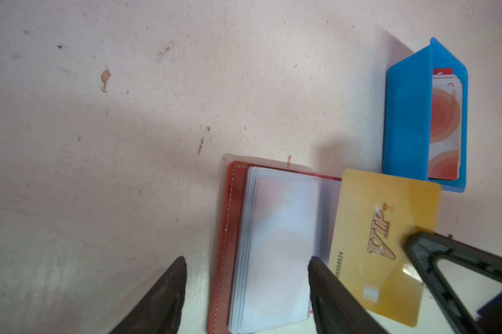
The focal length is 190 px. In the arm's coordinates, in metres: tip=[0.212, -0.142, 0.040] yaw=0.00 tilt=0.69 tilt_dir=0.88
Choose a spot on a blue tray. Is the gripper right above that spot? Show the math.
Blue tray: pixel (404, 111)
Spot straight below the gripper: (224, 250)
Error right in the image: about 0.178 m
Error up in the image: about 0.100 m
Image right, in the arm's axes = (cos(yaw), sin(yaw)) = (cos(0.00), sin(0.00)) = (1.000, 0.000)
Image up, in the arm's axes = (-sin(yaw), cos(yaw)) = (0.000, 1.000)
Move = error right * image right + error up * image up = 0.178 * (1.000, 0.000) + 0.100 * (0.000, 1.000) = (0.178, 0.100) m
Goal = tip + move = (0.212, -0.142) + (0.178, 0.100) = (0.390, -0.042) m
Length of the move = sqrt(0.178^2 + 0.100^2) = 0.204 m
Lined up (within 0.02 m)? 0.204 >= 0.02, so no
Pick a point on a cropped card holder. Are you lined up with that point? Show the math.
Cropped card holder: pixel (280, 244)
Spot straight below the gripper: (224, 250)
Error right in the image: about 0.036 m
Error up in the image: about 0.000 m
Image right, in the arm's axes = (cos(yaw), sin(yaw)) = (cos(0.00), sin(0.00)) = (1.000, 0.000)
Image up, in the arm's axes = (-sin(yaw), cos(yaw)) = (0.000, 1.000)
Move = error right * image right + error up * image up = 0.036 * (1.000, 0.000) + 0.000 * (0.000, 1.000) = (0.036, 0.000) m
Goal = tip + move = (0.212, -0.142) + (0.036, 0.000) = (0.248, -0.142) m
Length of the move = sqrt(0.036^2 + 0.000^2) = 0.036 m
Lined up (within 0.02 m)? 0.036 >= 0.02, so no
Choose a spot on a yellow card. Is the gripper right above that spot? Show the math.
Yellow card: pixel (380, 235)
Spot straight below the gripper: (224, 250)
Error right in the image: about 0.090 m
Error up in the image: about 0.007 m
Image right, in the arm's axes = (cos(yaw), sin(yaw)) = (cos(0.00), sin(0.00)) = (1.000, 0.000)
Image up, in the arm's axes = (-sin(yaw), cos(yaw)) = (0.000, 1.000)
Move = error right * image right + error up * image up = 0.090 * (1.000, 0.000) + 0.007 * (0.000, 1.000) = (0.090, 0.007) m
Goal = tip + move = (0.212, -0.142) + (0.090, 0.007) = (0.302, -0.135) m
Length of the move = sqrt(0.090^2 + 0.007^2) = 0.090 m
Lined up (within 0.02 m)? 0.090 >= 0.02, so no
